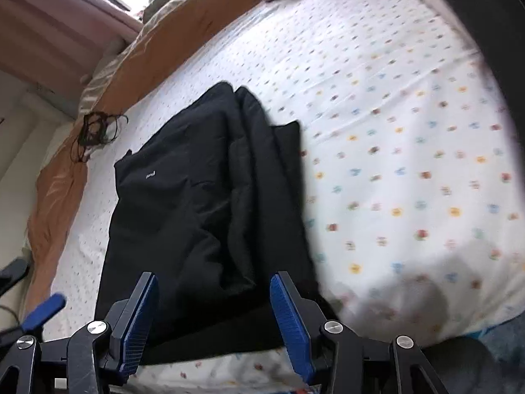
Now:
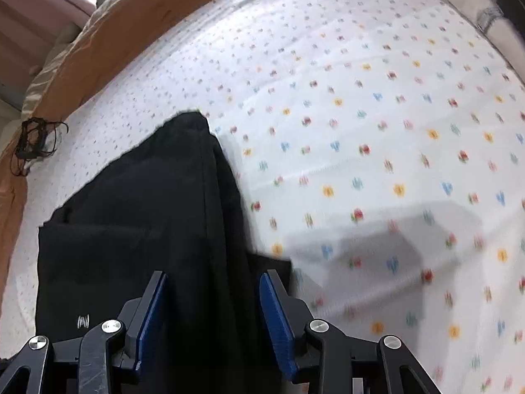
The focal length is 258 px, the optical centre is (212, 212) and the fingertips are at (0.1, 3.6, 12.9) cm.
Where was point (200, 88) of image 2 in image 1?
[243, 68]
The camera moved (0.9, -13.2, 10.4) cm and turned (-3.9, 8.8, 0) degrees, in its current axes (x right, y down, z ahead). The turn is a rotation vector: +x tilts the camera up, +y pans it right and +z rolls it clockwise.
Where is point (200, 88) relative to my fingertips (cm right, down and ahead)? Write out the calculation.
Match in image 1: (243, 68)
Lens distortion: too large to triangulate
Estimated depth ≈ 28.7 cm
Right of the camera ≈ -1.4 cm
Down from the camera ≈ -15.1 cm
From the fingertips = (right, down, depth) - fingertips = (-1.4, -15.1, 28.7) - (0.1, 3.6, 12.9) = (-1.5, -18.7, 15.8) cm
Between the fingers? no
